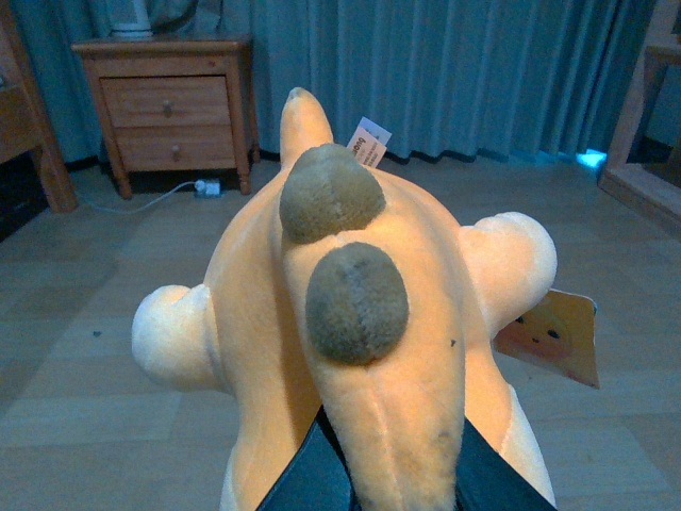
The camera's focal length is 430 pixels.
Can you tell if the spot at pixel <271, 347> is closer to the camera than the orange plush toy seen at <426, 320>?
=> No.
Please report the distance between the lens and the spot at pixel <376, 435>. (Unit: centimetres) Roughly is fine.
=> 6 cm.
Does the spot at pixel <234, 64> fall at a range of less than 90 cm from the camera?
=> No.
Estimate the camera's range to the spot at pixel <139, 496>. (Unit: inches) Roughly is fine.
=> 25 in.
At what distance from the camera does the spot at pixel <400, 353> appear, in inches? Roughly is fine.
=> 3 in.
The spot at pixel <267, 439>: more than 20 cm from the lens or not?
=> No.
